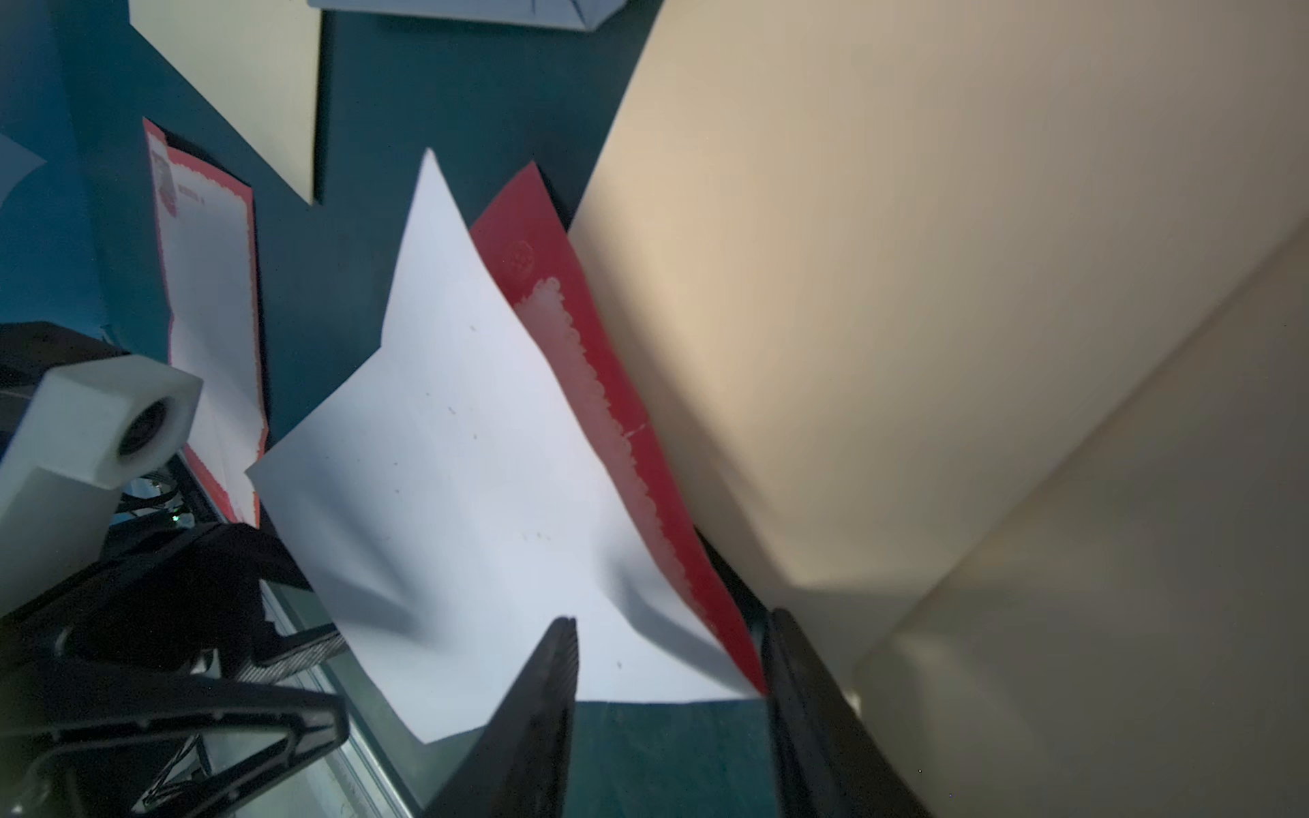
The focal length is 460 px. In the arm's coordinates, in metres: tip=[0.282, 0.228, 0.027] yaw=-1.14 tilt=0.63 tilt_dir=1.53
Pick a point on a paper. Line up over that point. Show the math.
Paper: pixel (202, 200)
Spot straight below the gripper: (685, 614)
Gap right in the image ≈ -0.304 m
Gap up in the image ≈ 0.110 m
Image right, in the arm's axes = (cos(yaw), sin(yaw)) = (cos(-1.14), sin(-1.14)) = (0.418, -0.909)
Image up, in the arm's axes = (-sin(yaw), cos(yaw)) = (0.909, 0.418)
Move = gap right · image right + gap up · image up = -0.304 · (0.418, -0.909) + 0.110 · (0.909, 0.418) = (-0.027, 0.322) m
Target = tip + move = (0.282, 0.228) + (-0.027, 0.322) = (0.255, 0.550) m
Length of the move = √((-0.027)² + 0.322²) = 0.323 m
Lined up before moving (within 0.02 m)? 0.323 ≥ 0.02, so no
